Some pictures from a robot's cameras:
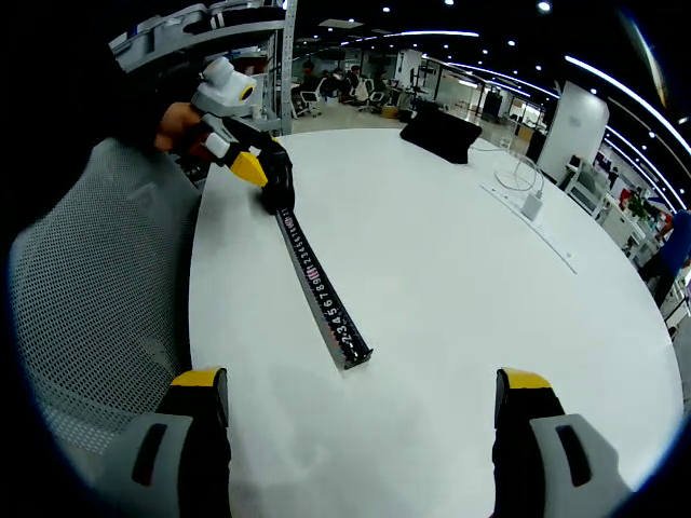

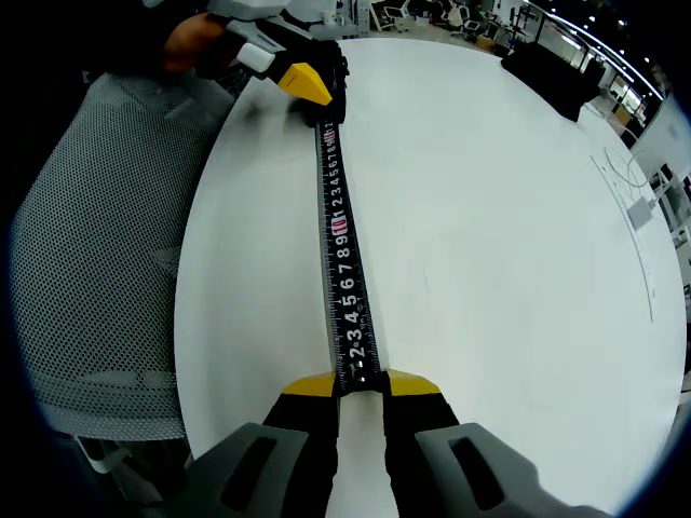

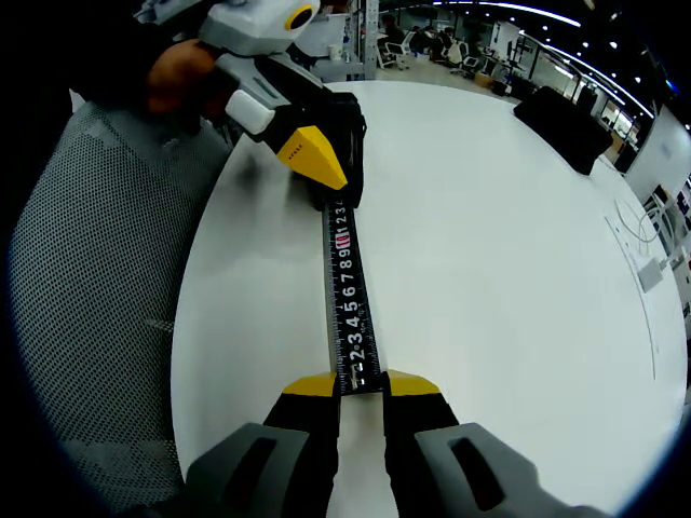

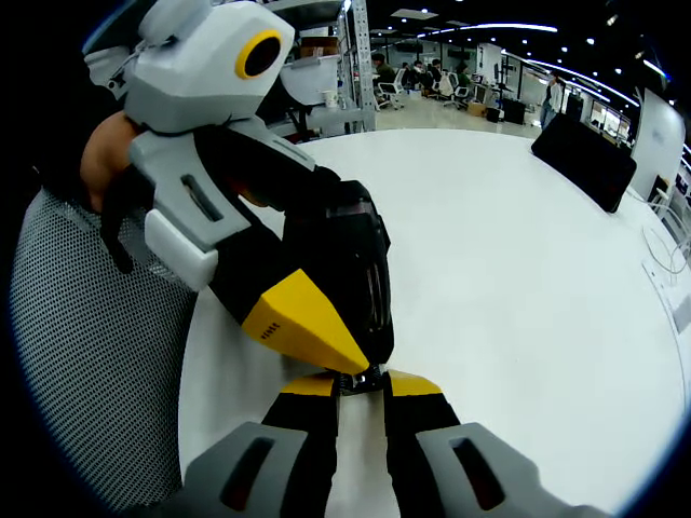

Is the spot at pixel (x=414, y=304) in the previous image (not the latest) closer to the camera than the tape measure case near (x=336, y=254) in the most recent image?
No
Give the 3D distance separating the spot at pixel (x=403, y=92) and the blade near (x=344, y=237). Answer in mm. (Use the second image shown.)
223mm
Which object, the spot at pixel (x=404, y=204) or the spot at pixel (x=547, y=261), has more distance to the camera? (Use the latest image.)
The spot at pixel (x=404, y=204)
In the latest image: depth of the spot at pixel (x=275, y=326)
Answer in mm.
70mm
